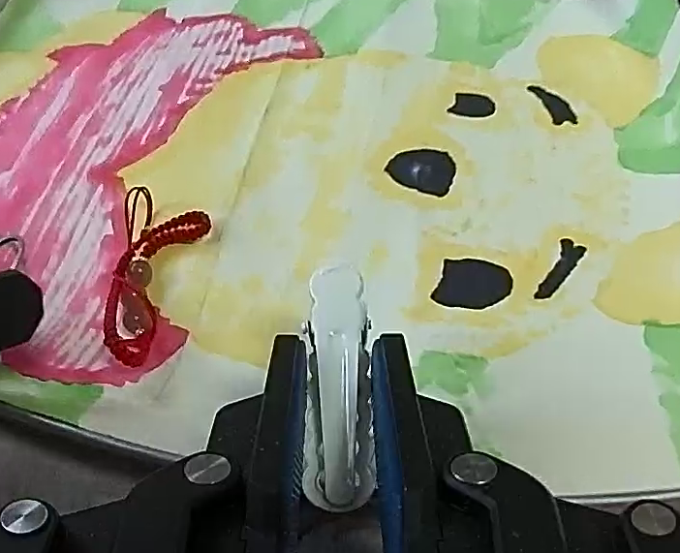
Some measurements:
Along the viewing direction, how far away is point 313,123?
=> 8.1 inches
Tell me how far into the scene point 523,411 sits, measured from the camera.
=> 5.4 inches
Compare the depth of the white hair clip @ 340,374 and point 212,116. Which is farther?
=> point 212,116
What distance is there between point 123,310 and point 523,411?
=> 4.3 inches
